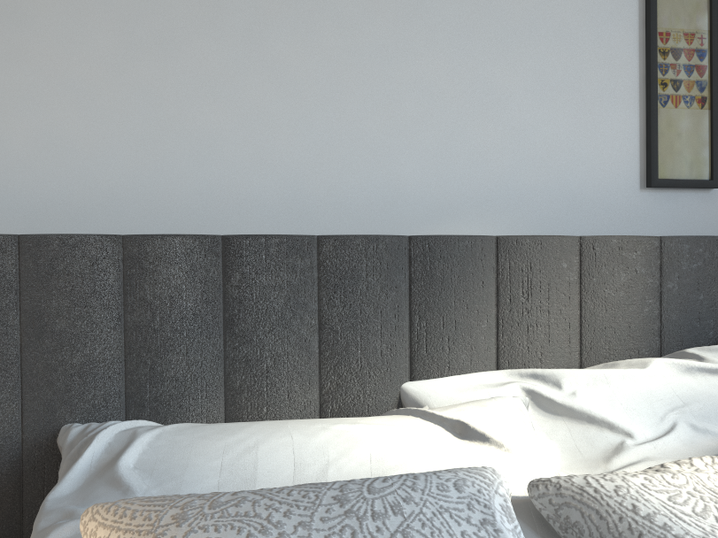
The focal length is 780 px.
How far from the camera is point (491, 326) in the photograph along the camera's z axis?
4.81ft

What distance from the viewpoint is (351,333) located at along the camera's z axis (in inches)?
55.4

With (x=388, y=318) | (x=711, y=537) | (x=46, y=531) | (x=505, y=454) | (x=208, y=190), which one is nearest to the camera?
(x=711, y=537)

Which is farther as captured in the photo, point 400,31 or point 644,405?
point 400,31

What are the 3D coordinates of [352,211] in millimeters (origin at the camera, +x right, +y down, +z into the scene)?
(-13, -116, 1576)

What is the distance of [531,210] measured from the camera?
5.43 ft

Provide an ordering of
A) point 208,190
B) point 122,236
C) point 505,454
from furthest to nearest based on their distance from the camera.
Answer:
point 208,190 → point 122,236 → point 505,454

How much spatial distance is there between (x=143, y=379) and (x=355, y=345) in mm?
373

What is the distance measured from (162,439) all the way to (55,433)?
23 cm

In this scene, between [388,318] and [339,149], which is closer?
[388,318]

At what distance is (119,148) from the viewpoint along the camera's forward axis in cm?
148

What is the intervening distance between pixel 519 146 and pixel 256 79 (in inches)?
22.1

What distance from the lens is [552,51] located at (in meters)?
1.66

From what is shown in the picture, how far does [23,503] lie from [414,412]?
2.20 ft

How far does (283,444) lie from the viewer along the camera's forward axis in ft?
3.85

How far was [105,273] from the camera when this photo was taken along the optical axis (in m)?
1.32

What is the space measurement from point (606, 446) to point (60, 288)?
0.94 meters

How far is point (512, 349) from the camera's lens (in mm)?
1474

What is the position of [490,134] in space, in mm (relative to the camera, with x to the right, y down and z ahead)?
(271, -278, 1635)

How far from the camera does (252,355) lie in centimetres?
137

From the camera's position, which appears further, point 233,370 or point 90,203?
point 90,203

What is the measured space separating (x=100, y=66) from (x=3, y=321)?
0.51 meters

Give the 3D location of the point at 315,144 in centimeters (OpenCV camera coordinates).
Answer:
(-9, -25, 156)
